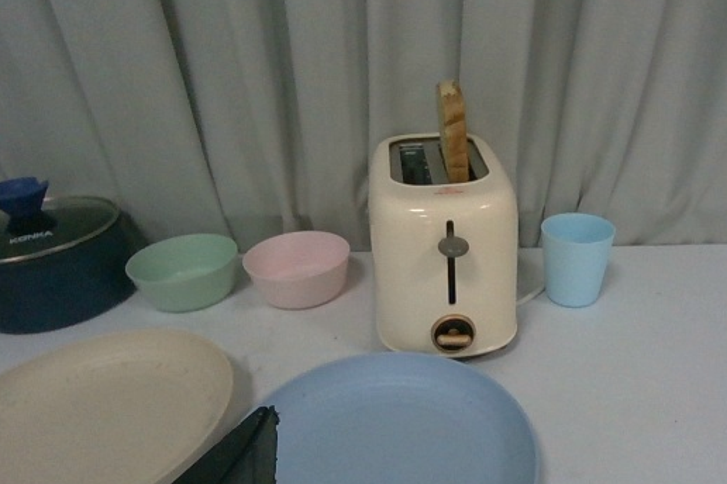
in gripper frame, up/down to the blue plate at column 389, row 474 in mm?
Move 264mm down.
How far is the blue plate at column 389, row 474 beyond where the jaws currently end, along the gripper axis in mm?
Something like 215mm.
What is the lateral distance, with direction, from the gripper tips to the blue plate at column 389, row 474 in mm?
45mm left to line up with the blue plate at column 389, row 474.
